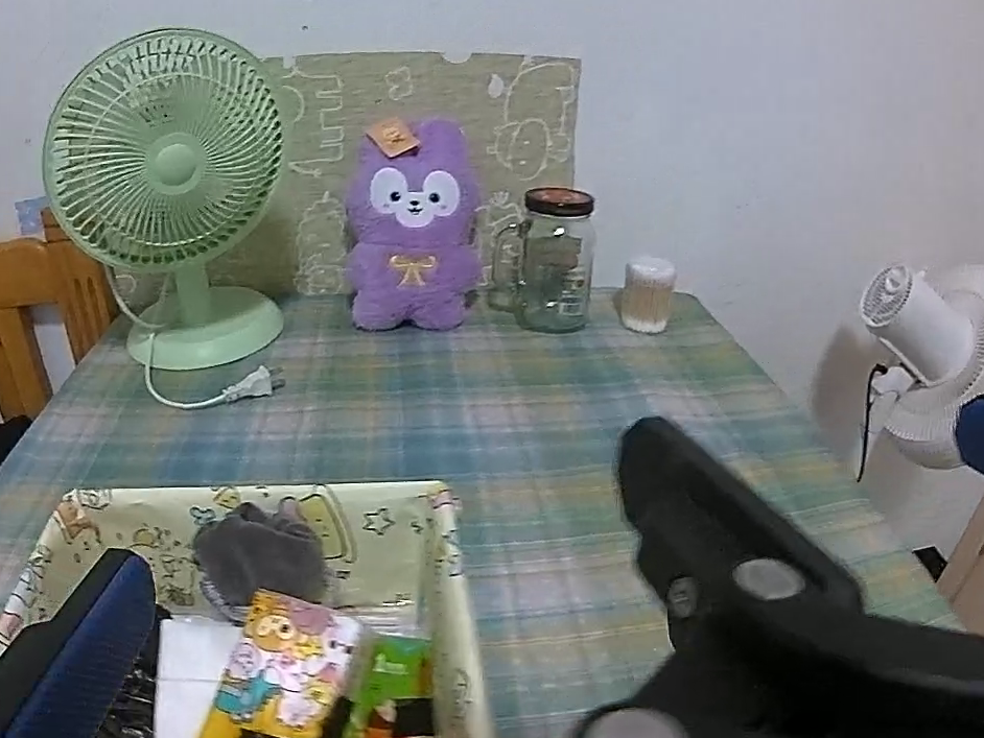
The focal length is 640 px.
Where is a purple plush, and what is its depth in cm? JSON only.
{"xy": [414, 264], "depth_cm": 64.1}
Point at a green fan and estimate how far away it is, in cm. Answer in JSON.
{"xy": [165, 137], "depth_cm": 46.7}
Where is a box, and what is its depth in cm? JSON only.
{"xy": [391, 538], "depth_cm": 31.1}
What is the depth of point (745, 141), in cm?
68.2
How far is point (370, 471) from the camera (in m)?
0.471
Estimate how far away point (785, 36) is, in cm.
61.3
